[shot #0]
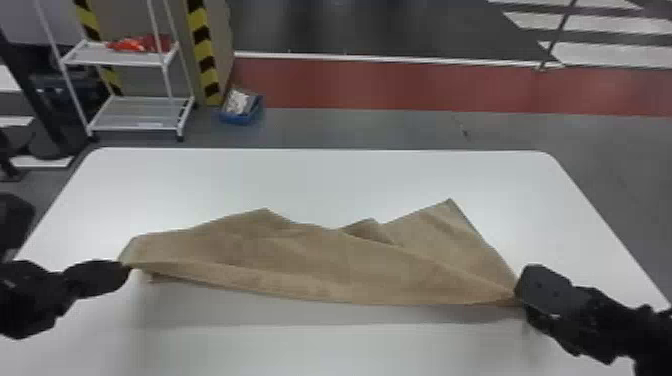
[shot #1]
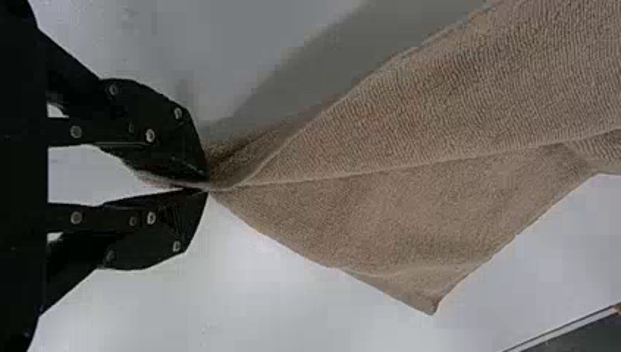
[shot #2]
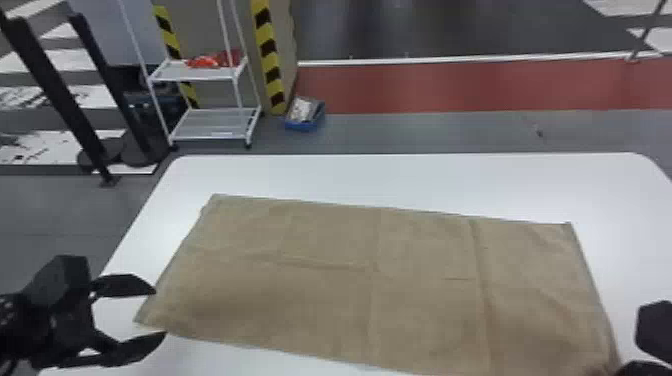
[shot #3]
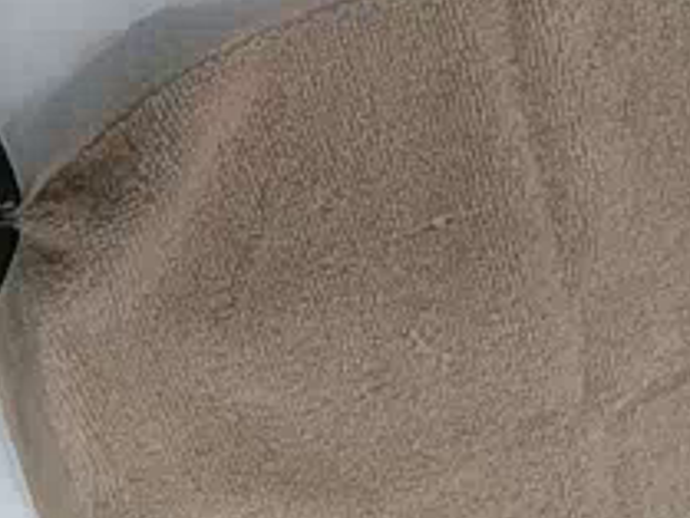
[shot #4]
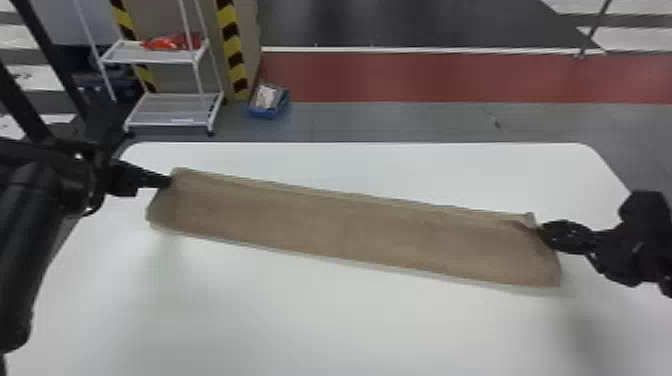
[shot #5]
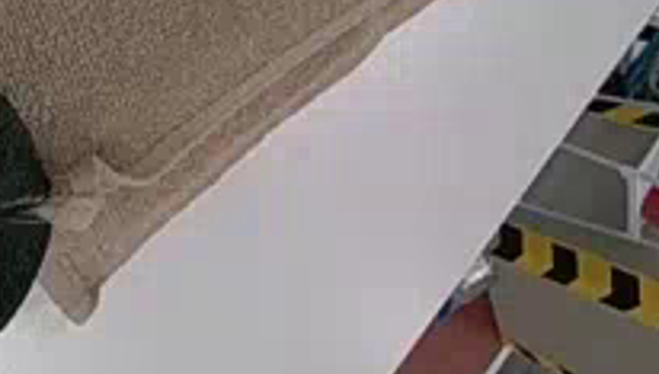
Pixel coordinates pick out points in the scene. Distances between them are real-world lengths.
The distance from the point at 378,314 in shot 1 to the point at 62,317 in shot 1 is 28.4 centimeters.
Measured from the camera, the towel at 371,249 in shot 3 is 24.6 centimeters away.
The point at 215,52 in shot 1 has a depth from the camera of 17.3 centimeters.
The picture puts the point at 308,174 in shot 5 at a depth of 33.6 centimeters.
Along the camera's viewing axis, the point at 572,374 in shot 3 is 28.0 centimeters out.
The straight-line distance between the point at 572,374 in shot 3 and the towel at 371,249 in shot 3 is 9.4 centimeters.
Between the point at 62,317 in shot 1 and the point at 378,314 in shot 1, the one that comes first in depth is the point at 62,317 in shot 1.
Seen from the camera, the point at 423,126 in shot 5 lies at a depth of 39.9 centimeters.
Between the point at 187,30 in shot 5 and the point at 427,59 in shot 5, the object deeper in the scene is the point at 427,59 in shot 5.
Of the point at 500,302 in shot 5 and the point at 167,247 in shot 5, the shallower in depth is the point at 167,247 in shot 5.
